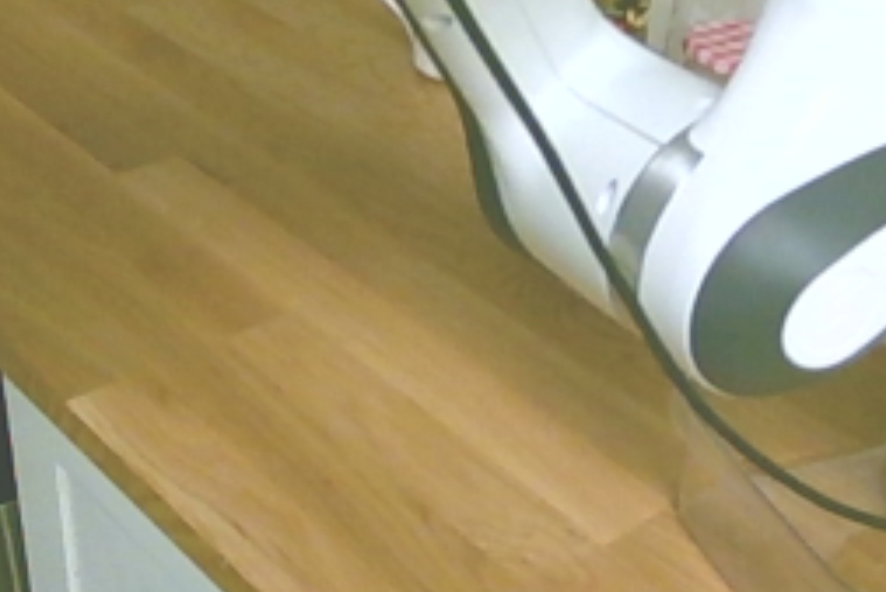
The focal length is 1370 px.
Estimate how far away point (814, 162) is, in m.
0.450
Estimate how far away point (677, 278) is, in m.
0.460
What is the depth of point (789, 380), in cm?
47.5
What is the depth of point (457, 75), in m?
0.504
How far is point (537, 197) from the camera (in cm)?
52.3
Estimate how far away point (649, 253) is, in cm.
47.0
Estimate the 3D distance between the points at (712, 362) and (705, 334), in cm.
1.2
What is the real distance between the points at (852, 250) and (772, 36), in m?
0.076
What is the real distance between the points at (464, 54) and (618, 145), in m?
0.064
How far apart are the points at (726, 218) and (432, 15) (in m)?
0.124
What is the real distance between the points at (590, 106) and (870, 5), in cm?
11.2
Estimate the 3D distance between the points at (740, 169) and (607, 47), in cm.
9.9
